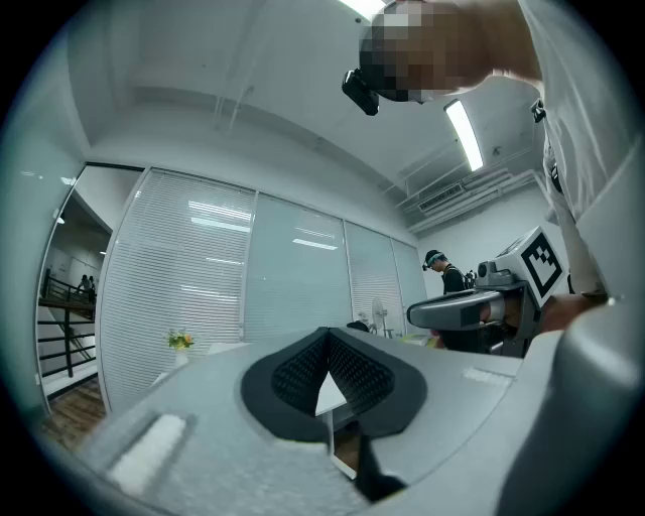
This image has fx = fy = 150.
Which is closer to the camera if you compare the point at column 355, row 350 and the point at column 252, row 329? Answer: The point at column 355, row 350
From the camera's point of view, which is nearer: the point at column 302, row 165 or the point at column 362, row 162? Answer: The point at column 302, row 165
Estimate depth: the point at column 403, row 126. Answer: About 153 cm
Depth reading at the point at column 428, row 192? Answer: About 256 cm
Would you say the point at column 375, row 361 lies more than 13 cm from where the camera is? Return a boolean. Answer: False
